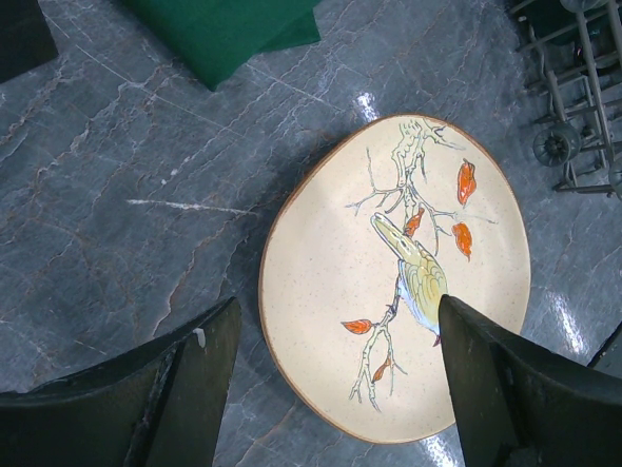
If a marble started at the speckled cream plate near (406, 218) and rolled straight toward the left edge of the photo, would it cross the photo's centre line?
yes
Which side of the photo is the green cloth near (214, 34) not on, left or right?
right
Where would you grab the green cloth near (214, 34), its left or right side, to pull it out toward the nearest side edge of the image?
left
